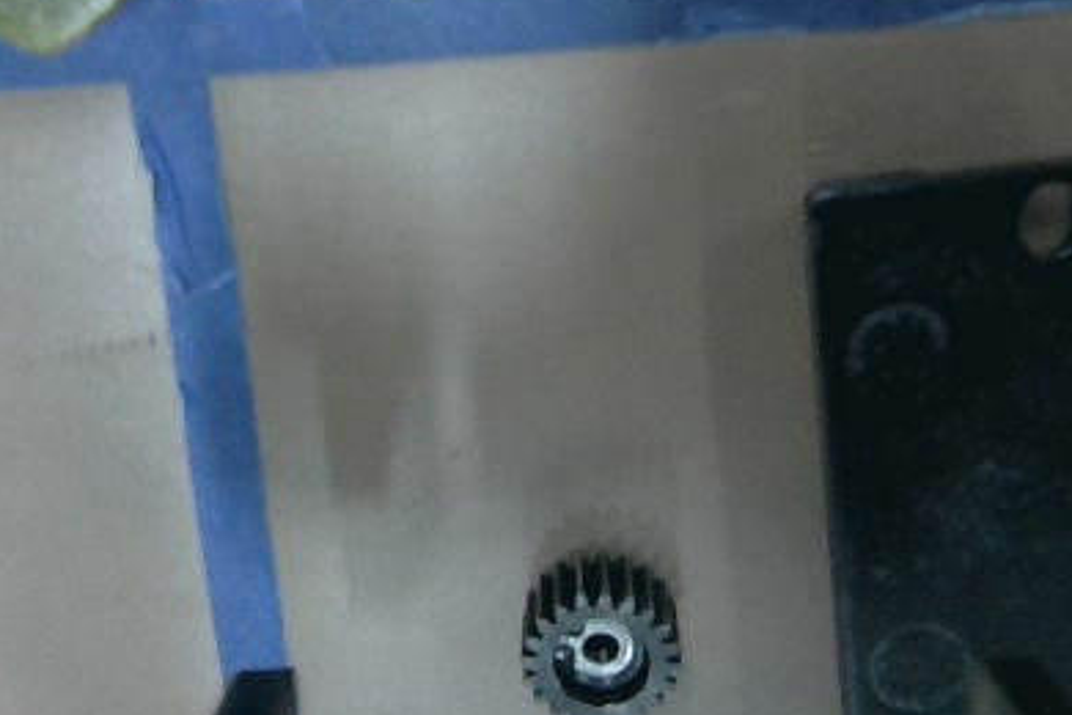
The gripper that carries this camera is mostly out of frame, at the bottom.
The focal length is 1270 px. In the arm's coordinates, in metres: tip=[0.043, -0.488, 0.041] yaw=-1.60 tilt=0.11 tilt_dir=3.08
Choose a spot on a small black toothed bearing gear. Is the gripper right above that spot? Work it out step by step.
Small black toothed bearing gear: at (597, 622)
Where the gripper would land: (621, 650)
Error right in the picture ≈ -0.003 m
Error up in the picture ≈ 0.004 m
Picture right, in the arm's axes = (cos(yaw), sin(yaw)) = (cos(-1.60), sin(-1.60)) = (-0.029, -1.000)
Picture up, in the arm's axes = (-sin(yaw), cos(yaw)) = (1.000, -0.029)
Move = error right · picture right + error up · picture up = -0.003 · (-0.029, -1.000) + 0.004 · (1.000, -0.029) = (0.004, 0.003) m
Target = tip + move = (0.043, -0.488) + (0.004, 0.003) = (0.047, -0.485) m
Length of the move = √(0.004² + 0.003²) = 0.005 m
Lined up (within 0.02 m)? 0.005 < 0.02, so yes
